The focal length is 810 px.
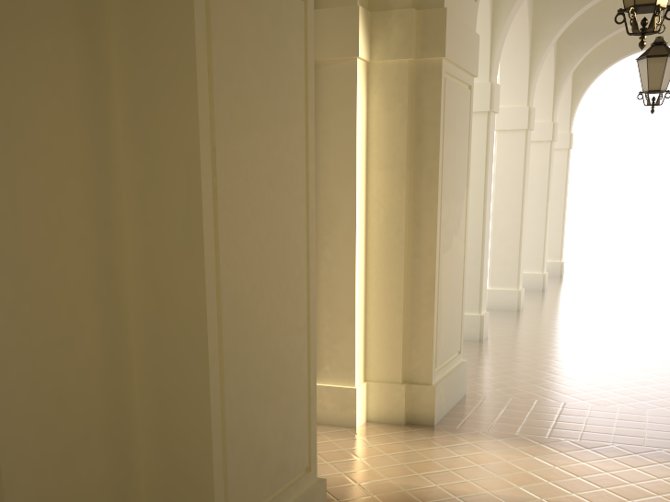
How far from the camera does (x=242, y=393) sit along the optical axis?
14.3ft

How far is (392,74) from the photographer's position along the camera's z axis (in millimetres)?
8148

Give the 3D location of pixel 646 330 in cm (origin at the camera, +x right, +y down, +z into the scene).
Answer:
(549, 140, 1430)

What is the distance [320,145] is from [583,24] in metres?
13.7

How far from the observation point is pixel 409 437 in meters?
7.83

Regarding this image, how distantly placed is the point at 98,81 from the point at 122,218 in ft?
2.09

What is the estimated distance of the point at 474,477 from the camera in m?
6.65

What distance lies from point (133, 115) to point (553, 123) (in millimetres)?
17413

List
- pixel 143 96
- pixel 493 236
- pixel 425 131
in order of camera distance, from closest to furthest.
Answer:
pixel 143 96 < pixel 425 131 < pixel 493 236

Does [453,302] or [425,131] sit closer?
[425,131]

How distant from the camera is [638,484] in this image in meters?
6.49

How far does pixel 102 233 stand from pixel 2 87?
83cm

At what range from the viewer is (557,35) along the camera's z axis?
16537 mm

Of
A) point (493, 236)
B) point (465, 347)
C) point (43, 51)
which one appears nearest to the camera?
point (43, 51)

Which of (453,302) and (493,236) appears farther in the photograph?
(493,236)

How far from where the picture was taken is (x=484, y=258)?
524 inches

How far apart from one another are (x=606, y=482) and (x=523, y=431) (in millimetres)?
1540

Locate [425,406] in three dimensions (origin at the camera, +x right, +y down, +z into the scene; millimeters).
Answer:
(947, 1604, 8262)

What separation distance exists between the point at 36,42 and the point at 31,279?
986mm

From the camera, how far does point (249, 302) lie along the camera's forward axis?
14.6 feet

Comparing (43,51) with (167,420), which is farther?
(167,420)

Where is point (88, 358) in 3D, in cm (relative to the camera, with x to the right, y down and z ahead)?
(-119, 51, 384)

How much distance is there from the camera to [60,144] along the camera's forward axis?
3.71 m
